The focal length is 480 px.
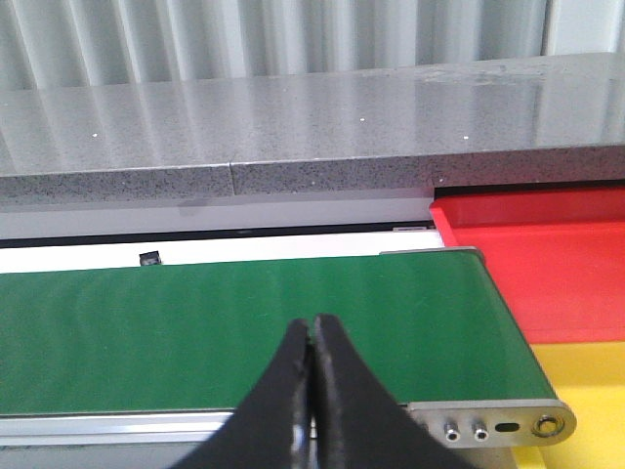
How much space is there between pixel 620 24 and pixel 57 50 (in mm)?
1268

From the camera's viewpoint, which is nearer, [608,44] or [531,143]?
[531,143]

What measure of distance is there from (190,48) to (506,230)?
2.947 ft

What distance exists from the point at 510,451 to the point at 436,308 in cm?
9.1

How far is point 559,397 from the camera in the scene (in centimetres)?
24.1

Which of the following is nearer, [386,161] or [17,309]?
[17,309]

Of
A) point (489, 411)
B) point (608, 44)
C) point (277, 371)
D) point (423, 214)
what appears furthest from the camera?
point (608, 44)

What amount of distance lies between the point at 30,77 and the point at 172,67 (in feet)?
1.224

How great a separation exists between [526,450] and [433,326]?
79 millimetres

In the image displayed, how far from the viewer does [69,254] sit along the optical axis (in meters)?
0.572

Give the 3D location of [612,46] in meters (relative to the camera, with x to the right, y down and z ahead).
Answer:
(0.636, -0.370, 1.014)

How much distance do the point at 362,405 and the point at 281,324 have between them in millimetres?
237

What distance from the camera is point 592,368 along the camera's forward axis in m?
0.329

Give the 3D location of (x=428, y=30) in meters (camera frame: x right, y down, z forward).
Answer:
(0.269, -0.435, 1.096)

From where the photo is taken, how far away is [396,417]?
0.072m

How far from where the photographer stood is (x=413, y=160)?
508mm

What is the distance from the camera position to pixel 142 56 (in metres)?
1.167

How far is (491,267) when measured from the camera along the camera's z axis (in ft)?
1.542

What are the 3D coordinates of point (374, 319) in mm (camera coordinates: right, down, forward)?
(41, 61, 305)

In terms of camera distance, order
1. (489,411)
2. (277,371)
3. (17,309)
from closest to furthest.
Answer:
(277,371) → (489,411) → (17,309)

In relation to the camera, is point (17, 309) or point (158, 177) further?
point (158, 177)

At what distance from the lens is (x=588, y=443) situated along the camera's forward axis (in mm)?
292

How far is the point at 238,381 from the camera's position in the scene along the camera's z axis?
0.266 meters
